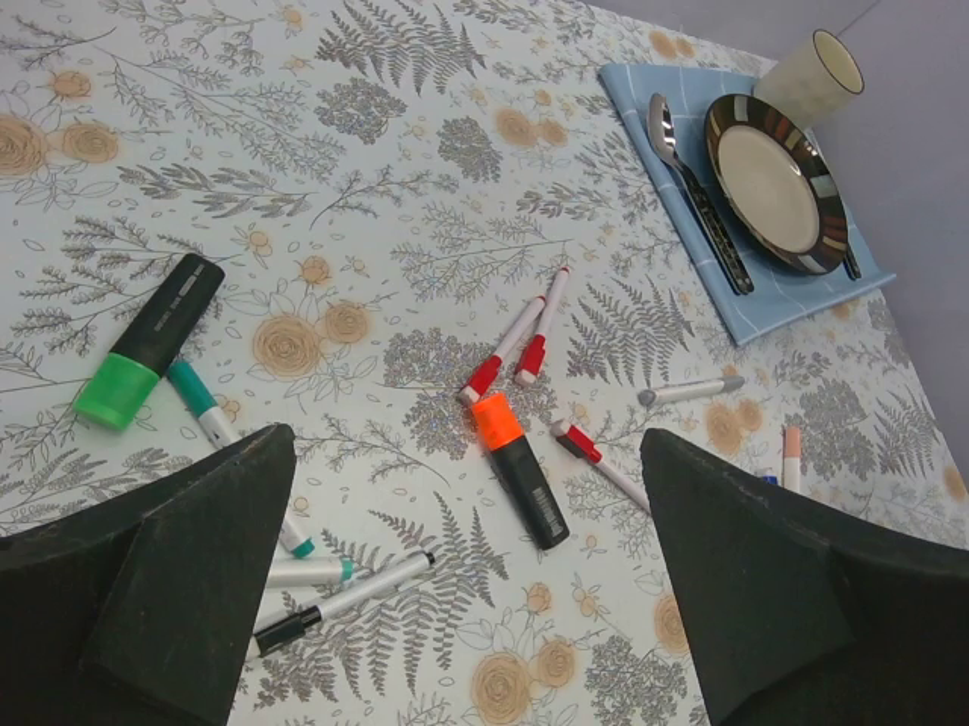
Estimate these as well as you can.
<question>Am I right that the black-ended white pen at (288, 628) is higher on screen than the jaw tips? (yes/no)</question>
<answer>No.</answer>
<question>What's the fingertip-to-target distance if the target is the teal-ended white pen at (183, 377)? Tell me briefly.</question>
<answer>Something like 22 cm.</answer>
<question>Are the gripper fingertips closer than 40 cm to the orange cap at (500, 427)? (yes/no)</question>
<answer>yes</answer>
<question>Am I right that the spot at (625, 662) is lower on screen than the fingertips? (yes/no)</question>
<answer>Yes.</answer>
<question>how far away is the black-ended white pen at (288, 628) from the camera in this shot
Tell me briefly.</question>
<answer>Depth: 29 cm.</answer>
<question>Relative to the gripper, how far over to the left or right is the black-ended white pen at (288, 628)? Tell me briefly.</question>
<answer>From here, 9 cm to the left.</answer>
